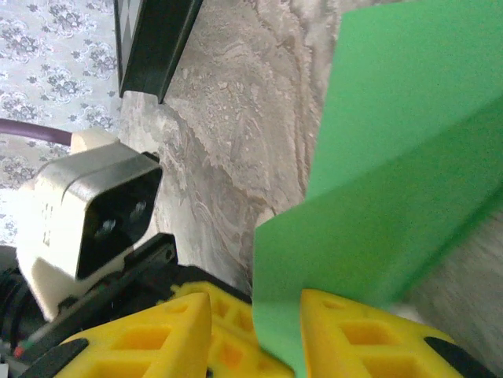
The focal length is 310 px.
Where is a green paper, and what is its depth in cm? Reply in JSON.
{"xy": [407, 171], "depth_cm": 8.5}
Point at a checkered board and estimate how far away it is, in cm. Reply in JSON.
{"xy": [124, 17], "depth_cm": 30.1}
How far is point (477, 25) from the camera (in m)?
0.075
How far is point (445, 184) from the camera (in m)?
0.079
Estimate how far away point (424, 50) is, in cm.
8.5
